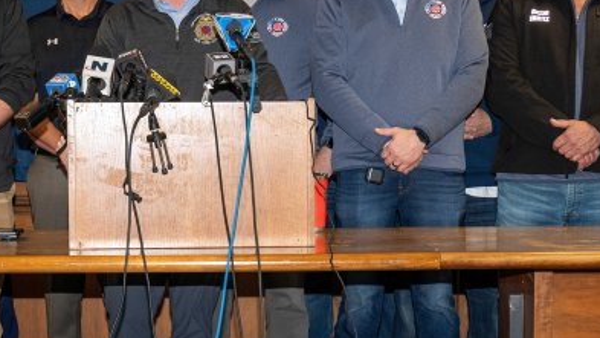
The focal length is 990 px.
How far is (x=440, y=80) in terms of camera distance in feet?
10.8

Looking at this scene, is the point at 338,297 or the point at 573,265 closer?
the point at 573,265

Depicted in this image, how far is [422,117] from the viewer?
10.6 feet

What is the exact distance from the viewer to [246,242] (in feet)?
7.73

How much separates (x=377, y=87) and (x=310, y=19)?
454 millimetres

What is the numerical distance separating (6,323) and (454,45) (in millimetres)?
2120

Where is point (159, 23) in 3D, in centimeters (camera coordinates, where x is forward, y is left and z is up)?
(303, 44, 45)

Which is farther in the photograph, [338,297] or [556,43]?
[338,297]

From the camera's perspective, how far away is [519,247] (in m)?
2.48

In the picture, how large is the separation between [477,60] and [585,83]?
0.48 metres

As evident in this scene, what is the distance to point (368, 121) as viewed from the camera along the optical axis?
10.4 ft

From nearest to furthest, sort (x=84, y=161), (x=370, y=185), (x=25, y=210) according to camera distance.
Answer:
(x=84, y=161) → (x=370, y=185) → (x=25, y=210)

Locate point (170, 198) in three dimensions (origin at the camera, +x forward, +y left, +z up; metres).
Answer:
(2.35, 0.31, -0.07)

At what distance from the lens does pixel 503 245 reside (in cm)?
251

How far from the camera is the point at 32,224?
4.00 meters

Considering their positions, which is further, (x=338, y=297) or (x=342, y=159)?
(x=338, y=297)

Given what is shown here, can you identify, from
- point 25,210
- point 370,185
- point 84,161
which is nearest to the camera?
point 84,161

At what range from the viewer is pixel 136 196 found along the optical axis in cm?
232

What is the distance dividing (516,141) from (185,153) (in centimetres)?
163

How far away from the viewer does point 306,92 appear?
3593mm

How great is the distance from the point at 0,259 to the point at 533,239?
4.50 ft

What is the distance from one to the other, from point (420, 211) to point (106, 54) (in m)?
1.14

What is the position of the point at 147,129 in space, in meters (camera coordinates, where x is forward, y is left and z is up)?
(2.32, 0.36, 0.09)
